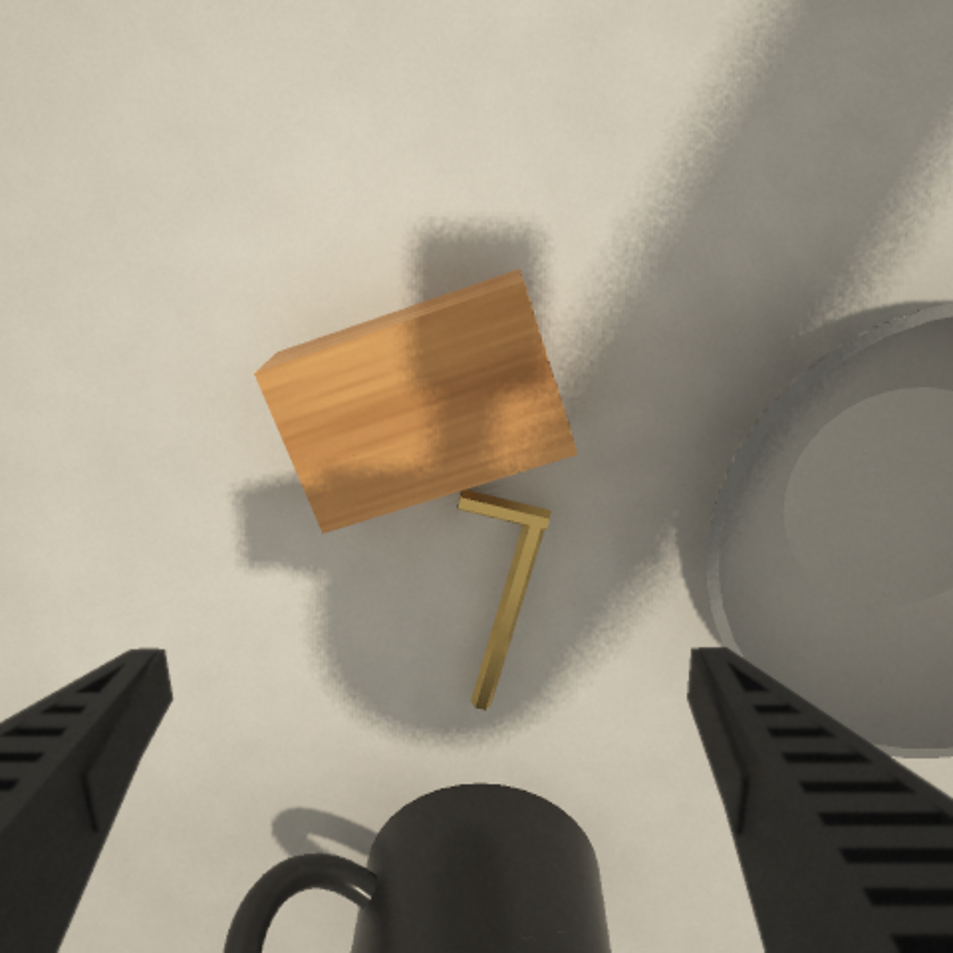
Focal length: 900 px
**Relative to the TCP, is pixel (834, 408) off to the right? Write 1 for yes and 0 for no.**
1

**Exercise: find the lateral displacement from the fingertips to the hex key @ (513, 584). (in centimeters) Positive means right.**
1.5

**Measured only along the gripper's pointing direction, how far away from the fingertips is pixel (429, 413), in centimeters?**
11.9

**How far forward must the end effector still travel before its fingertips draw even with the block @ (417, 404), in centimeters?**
11.9

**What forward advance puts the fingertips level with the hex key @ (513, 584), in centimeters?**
13.7

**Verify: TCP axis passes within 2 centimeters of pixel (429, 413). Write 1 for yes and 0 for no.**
1

